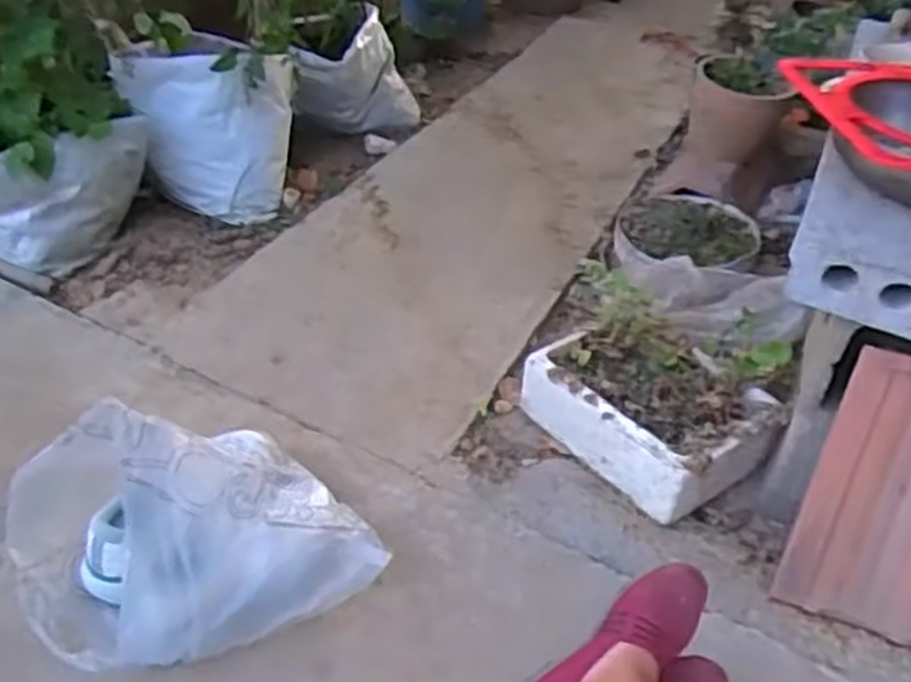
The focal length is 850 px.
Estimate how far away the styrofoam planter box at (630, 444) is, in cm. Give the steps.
Endpoints: (521, 370), (770, 449)
Physical size ≈ 38.7 cm
Size in pixels = √((770 − 521)² + (449 − 370)²) = 261 px
Depth = focal length × physical size ÷ size in pixels = 850 × 38.7 ÷ 261 = 126.0 cm
